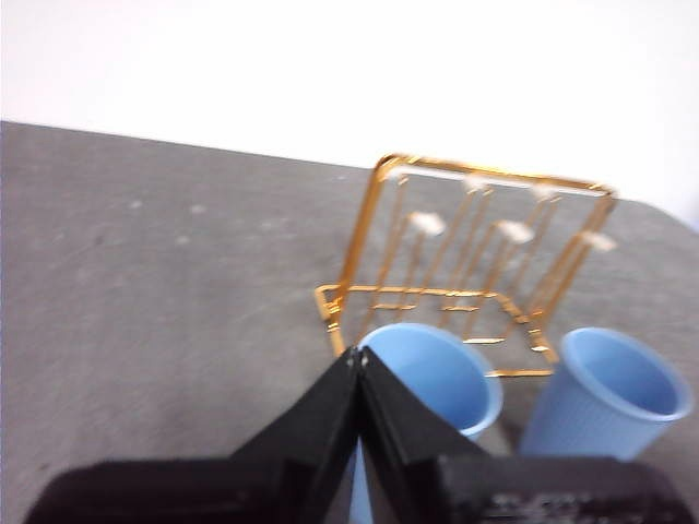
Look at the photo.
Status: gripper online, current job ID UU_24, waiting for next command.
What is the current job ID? UU_24
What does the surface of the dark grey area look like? It is dark grey with faint lighter specks and spots.
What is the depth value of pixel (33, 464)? 11.4 in.
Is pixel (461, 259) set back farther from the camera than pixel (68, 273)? Yes.
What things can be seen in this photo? Two blue cups, a gold wire rack, a black gripper
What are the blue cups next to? A gold wire rack
